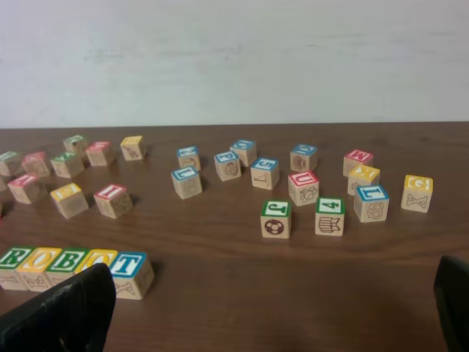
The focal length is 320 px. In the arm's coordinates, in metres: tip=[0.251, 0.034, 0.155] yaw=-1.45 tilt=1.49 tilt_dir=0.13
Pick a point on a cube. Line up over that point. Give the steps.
Cube: pixel (276, 209)
Where the gripper would land: below the image
Offset right in the image: about -0.002 m
Offset up in the image: about 0.218 m
Image right, in the arm's axes = (cos(yaw), sin(yaw)) = (cos(-1.45), sin(-1.45)) = (0.121, -0.993)
Image up, in the arm's axes = (-sin(yaw), cos(yaw)) = (0.993, 0.121)
Move = offset right * image right + offset up * image up = -0.002 * (0.121, -0.993) + 0.218 * (0.993, 0.121) = (0.216, 0.028) m
Target = tip + move = (0.251, 0.034) + (0.216, 0.028) = (0.467, 0.062) m
Length of the move = sqrt(0.216^2 + 0.028^2) = 0.218 m
Lined up already (within 0.02 m)? 0.218 >= 0.02, so no
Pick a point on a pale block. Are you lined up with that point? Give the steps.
Pale block: pixel (302, 181)
Where the gripper would land: below the image
Offset right in the image: about 0.032 m
Offset up in the image: about 0.270 m
Image right, in the arm's axes = (cos(yaw), sin(yaw)) = (cos(-1.45), sin(-1.45)) = (0.121, -0.993)
Image up, in the arm's axes = (-sin(yaw), cos(yaw)) = (0.993, 0.121)
Move = offset right * image right + offset up * image up = 0.032 * (0.121, -0.993) + 0.270 * (0.993, 0.121) = (0.272, 0.001) m
Target = tip + move = (0.251, 0.034) + (0.272, 0.001) = (0.523, 0.035) m
Length of the move = sqrt(0.272^2 + 0.001^2) = 0.272 m
Lined up (within 0.02 m)? 0.272 >= 0.02, so no
